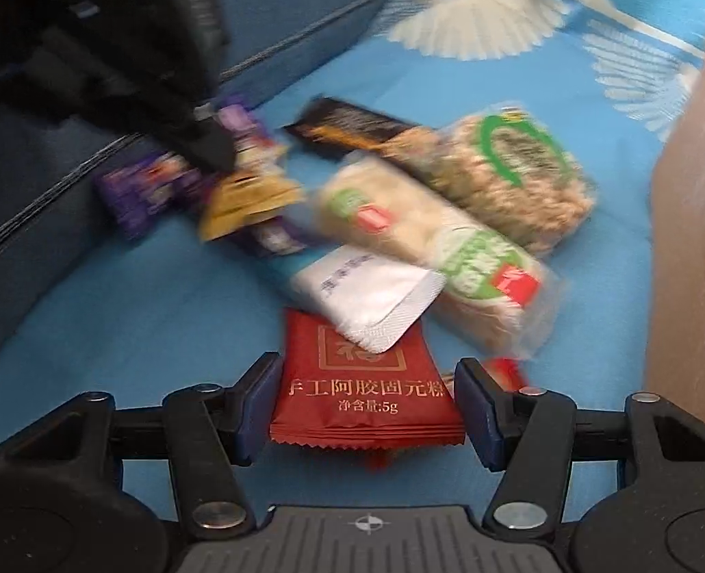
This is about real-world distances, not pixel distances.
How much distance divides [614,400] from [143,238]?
233 millimetres

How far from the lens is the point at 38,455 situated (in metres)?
0.071

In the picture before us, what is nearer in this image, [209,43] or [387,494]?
[209,43]

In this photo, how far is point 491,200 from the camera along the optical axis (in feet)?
0.748

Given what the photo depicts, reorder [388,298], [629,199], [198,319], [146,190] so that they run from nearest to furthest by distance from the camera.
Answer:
[388,298] → [198,319] → [146,190] → [629,199]

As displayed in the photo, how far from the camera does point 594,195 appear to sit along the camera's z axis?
0.247m

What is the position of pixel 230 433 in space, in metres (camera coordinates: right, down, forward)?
(-0.023, 0.028, 0.092)

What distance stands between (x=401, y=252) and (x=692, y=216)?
5.55 inches

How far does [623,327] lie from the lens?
0.718 feet

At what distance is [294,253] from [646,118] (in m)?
0.321

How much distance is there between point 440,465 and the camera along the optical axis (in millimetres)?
174

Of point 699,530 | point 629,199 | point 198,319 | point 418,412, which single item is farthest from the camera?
point 629,199

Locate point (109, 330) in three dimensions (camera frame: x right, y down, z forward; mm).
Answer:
(-105, 20, 204)

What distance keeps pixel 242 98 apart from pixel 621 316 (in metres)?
0.259

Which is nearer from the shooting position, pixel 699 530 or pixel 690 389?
pixel 699 530

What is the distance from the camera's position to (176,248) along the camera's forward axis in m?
0.238

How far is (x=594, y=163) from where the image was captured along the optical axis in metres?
0.302

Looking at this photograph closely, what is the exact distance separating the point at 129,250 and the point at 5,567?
210mm

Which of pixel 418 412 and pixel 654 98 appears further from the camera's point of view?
pixel 654 98

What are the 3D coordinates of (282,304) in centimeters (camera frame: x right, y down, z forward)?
(-3.0, 0.8, 21.6)

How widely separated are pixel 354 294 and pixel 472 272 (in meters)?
0.048

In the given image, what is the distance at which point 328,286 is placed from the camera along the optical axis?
0.649ft

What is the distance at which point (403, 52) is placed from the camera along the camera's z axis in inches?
14.56
